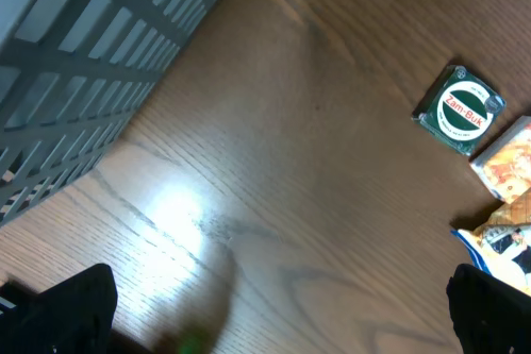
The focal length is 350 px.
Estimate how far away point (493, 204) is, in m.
0.367
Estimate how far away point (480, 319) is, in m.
0.077
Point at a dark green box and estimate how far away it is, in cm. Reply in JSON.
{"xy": [460, 108], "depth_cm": 32.7}
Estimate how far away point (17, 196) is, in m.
0.184
